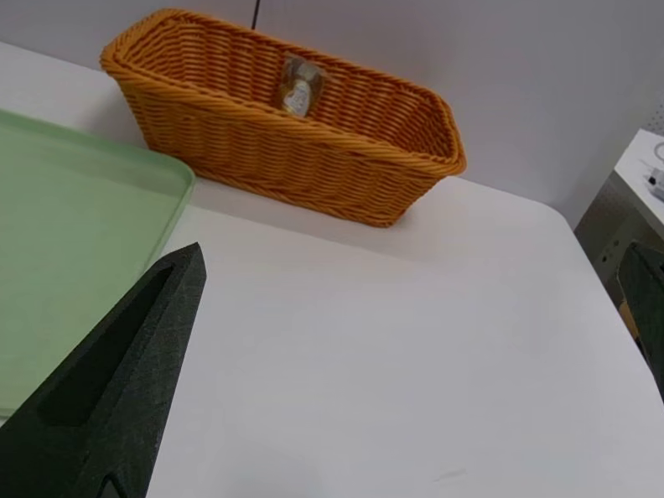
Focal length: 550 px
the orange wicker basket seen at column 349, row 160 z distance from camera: 43.3 centimeters.
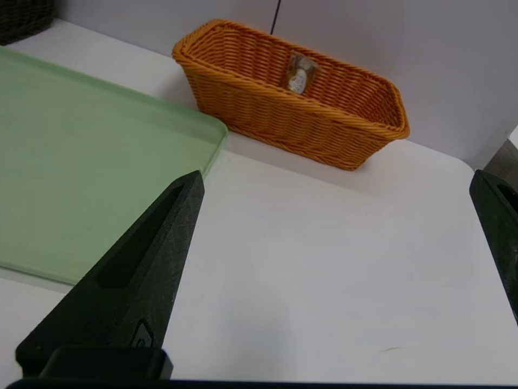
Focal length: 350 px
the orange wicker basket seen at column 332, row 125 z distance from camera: 41.4 centimeters.
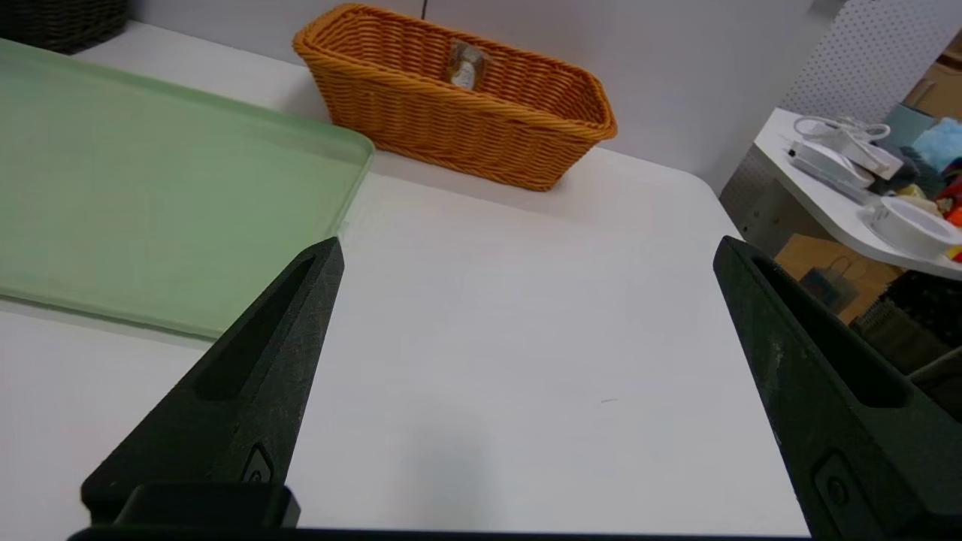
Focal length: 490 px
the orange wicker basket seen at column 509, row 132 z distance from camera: 43.6 centimeters.
